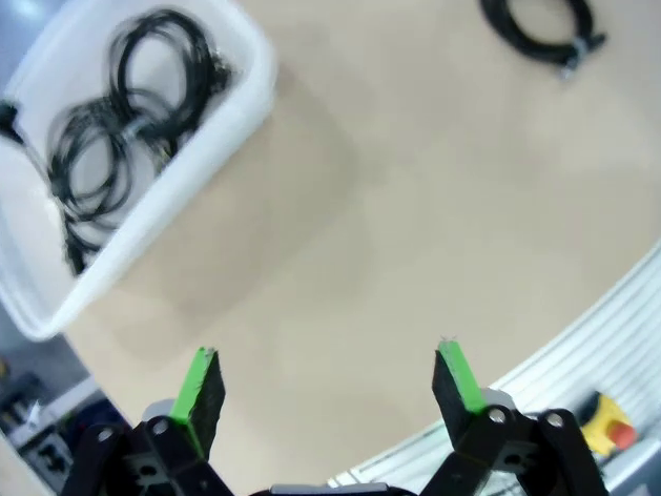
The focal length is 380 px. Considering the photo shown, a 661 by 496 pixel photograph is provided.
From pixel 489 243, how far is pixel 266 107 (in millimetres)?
243

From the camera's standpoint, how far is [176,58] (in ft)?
1.10

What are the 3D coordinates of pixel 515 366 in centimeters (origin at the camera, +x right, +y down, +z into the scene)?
(19.2, 12.2, 35.0)

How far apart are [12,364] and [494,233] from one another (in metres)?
2.35

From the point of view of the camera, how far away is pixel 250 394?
0.38 m

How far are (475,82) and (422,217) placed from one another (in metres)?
0.14

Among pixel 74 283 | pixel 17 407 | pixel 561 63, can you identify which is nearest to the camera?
pixel 561 63

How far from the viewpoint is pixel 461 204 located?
0.34 m

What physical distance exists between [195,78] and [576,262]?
1.292ft

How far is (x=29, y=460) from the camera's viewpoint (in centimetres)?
134.2

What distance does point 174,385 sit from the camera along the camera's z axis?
394mm

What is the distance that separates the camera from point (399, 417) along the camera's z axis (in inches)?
14.56

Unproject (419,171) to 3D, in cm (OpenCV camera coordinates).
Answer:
(8.1, -7.0, 33.7)

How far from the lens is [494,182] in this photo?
0.33 meters

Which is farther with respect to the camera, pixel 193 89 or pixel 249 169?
pixel 249 169

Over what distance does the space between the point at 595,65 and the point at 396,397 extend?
1.356ft

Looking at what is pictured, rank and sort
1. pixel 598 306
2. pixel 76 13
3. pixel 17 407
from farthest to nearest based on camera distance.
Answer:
1. pixel 17 407
2. pixel 598 306
3. pixel 76 13

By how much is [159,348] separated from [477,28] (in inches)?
18.77

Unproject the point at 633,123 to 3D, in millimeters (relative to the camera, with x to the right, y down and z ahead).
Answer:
(328, -137, 303)

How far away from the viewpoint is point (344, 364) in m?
0.37

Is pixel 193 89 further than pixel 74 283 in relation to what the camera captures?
No

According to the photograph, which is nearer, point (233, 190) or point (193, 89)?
point (193, 89)

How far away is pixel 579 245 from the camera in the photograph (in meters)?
0.33
